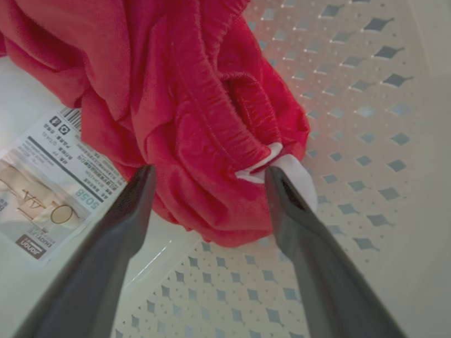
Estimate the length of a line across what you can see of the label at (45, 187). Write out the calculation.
True span ≈ 6.4 cm
Endpoints: (8, 146), (83, 228)
Apparent span = √((83 − 8)² + (228 − 146)²) = 111 px
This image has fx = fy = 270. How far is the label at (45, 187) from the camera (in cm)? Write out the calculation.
Depth = focal length × true span ÷ apparent span = 270 × 6.4 ÷ 111 = 15.6 cm
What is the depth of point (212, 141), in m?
0.120
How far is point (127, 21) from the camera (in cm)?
11.2
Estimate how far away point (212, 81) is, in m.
0.111
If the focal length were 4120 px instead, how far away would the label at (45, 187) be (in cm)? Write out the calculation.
Depth = focal length × true span ÷ apparent span = 4120 × 6.4 ÷ 111 = 237.5 cm
